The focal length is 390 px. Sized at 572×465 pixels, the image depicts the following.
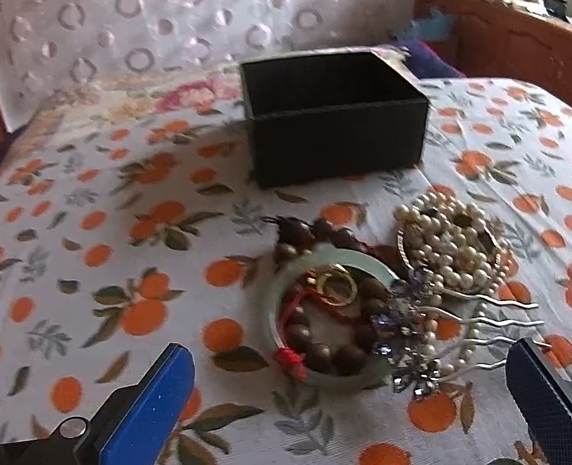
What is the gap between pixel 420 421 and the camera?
147 mm

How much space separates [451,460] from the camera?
131mm

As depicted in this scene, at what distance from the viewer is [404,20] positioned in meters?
1.998

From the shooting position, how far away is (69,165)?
0.338 meters

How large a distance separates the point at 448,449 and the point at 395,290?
7.8cm

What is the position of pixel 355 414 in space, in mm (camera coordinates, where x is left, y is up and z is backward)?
(-28, -79, -153)

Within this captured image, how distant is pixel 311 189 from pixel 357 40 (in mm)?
2107

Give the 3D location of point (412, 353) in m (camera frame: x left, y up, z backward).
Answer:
(-0.054, -0.053, -0.156)

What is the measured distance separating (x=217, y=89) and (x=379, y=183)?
999mm

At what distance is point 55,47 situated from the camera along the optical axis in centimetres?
165.3

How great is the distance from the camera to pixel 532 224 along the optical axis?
229 millimetres

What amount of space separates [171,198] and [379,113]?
6.34 inches

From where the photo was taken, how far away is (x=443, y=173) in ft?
0.920

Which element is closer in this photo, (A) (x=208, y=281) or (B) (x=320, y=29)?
(A) (x=208, y=281)

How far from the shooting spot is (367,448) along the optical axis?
0.141 m

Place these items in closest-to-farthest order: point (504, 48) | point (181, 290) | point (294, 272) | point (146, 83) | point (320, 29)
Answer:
point (294, 272) < point (181, 290) < point (146, 83) < point (504, 48) < point (320, 29)

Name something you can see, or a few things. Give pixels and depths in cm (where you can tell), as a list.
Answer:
- silver hair comb (415, 317): 16.4 cm
- open black box (332, 116): 24.5 cm
- pearl necklace (451, 236)
- pale green jade bangle (275, 301)

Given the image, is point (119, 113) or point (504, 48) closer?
point (119, 113)
